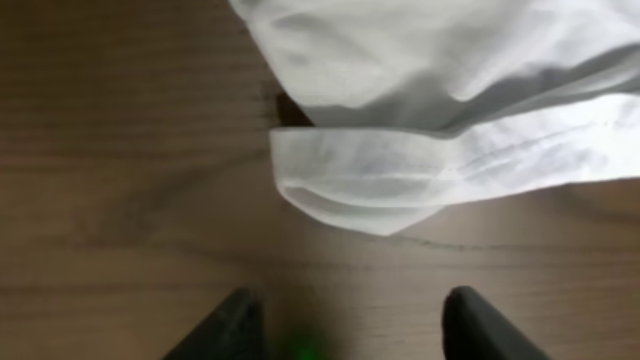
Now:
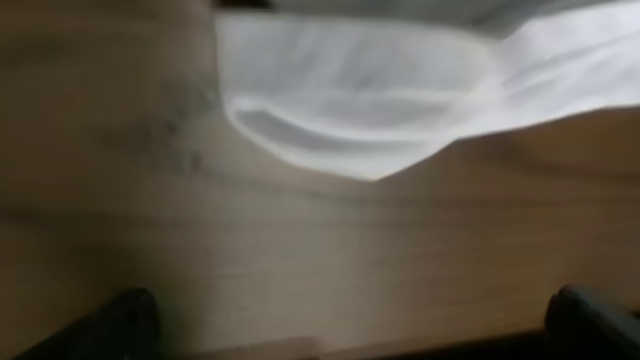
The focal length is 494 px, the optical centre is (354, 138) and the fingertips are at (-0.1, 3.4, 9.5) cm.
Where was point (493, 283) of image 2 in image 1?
[598, 323]
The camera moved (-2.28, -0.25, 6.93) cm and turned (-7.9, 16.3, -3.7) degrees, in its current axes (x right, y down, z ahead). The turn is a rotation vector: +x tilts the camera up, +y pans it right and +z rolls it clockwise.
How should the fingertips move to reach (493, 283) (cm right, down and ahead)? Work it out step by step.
Same point in image 1: (598, 323)
Lens distortion: small
Without the rotation = (598, 323) rotated by (7.9, -16.3, 3.7) degrees = (426, 245)
Shift in x = 426 − 493 = -67 px
Pixels from centre = 426 − 354 = 72 px
Depth = (focal length × move right − pixels from centre × move ahead) / shift = (494 × (-2.28) − 72 × 6.93) / (-67) = (-1126.32 − 498.96) / (-67) = -1625.28 / (-67) = 24.3 cm
Right of the camera = (x − centre x) × depth / focal length = (493 − 354) × 24.3 / 494 = 6.8 cm
Down from the camera = (y − centre y) × depth / focal length = (283 − 138) × 24.3 / 494 = 7.1 cm
From the fingertips = (right, down, depth) − fingertips = (6.8, 7.1, 24.3) − (-0.1, 3.4, 9.5) = (6.9, 3.7, 14.8) cm
Would the fingertips close on that exact spot? no
